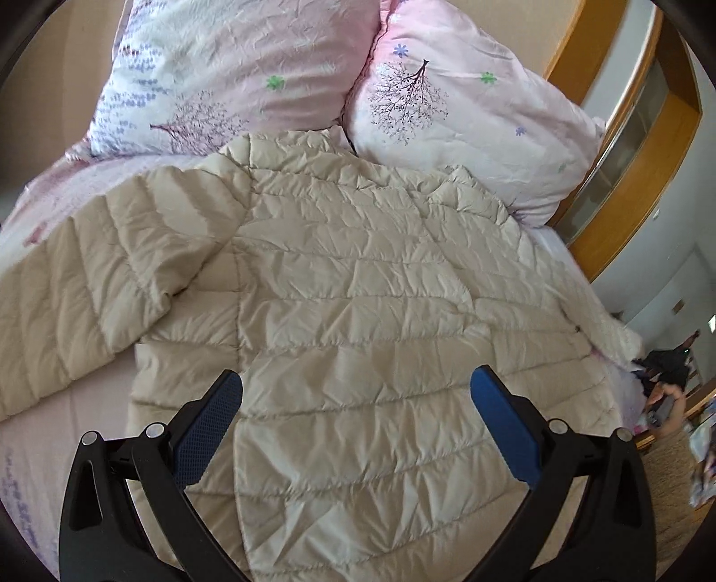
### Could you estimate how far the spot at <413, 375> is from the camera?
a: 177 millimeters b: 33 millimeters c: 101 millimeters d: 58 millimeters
a

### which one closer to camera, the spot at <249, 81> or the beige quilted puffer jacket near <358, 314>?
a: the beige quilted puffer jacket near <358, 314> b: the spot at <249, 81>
a

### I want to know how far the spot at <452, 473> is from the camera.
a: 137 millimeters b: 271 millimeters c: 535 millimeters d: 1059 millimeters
a

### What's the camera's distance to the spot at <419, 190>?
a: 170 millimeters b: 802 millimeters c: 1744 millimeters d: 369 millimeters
d

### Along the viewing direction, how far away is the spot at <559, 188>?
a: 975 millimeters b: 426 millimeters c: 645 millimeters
b

